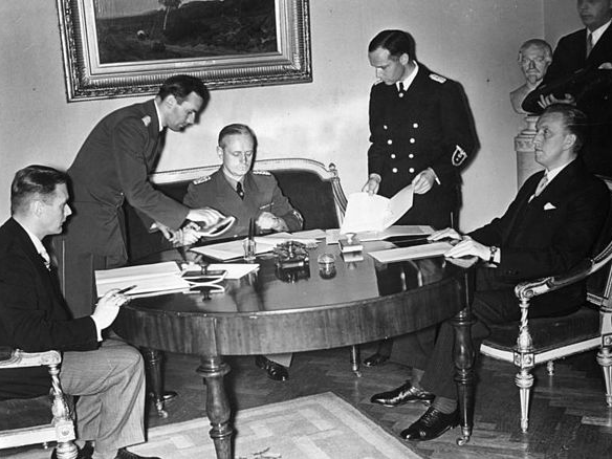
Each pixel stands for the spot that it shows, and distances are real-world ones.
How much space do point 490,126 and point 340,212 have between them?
5.20ft

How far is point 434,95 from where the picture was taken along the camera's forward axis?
479cm

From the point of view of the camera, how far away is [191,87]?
4.19 m

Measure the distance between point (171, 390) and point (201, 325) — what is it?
1.97m

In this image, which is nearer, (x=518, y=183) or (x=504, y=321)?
(x=504, y=321)

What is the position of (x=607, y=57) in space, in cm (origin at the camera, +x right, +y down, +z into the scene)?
(190, -109, 495)

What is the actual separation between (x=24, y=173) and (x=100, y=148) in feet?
3.25

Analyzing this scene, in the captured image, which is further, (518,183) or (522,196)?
(518,183)

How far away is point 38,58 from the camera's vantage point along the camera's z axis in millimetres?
4953

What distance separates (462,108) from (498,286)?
1207 mm

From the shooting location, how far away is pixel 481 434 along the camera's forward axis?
12.6 feet

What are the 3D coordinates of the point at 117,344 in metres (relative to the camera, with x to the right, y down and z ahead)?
(-0.84, 0.51, 3.50)

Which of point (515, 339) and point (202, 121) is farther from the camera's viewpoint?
point (202, 121)

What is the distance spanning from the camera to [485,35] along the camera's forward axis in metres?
6.13

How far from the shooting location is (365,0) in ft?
18.7

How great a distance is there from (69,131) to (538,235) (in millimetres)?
3025

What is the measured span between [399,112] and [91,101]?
2.01m

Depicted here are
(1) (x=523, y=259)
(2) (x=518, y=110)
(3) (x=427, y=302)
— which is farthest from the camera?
(2) (x=518, y=110)

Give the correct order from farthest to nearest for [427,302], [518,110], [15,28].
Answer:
[518,110]
[15,28]
[427,302]

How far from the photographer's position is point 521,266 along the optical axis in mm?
3716

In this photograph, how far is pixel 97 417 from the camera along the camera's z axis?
3439 millimetres

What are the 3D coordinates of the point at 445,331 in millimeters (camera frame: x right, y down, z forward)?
(669, 489, 3756)

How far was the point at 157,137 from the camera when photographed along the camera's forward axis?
431 cm
